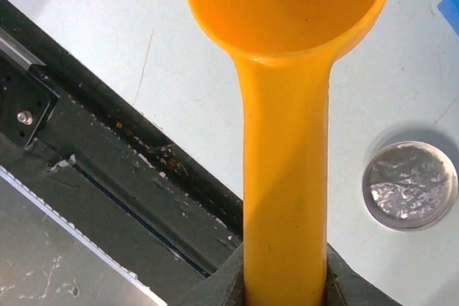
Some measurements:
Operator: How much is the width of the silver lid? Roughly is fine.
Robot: 9 centimeters
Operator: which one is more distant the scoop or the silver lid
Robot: the silver lid
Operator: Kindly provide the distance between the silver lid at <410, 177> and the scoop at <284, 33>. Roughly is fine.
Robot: 28 centimeters
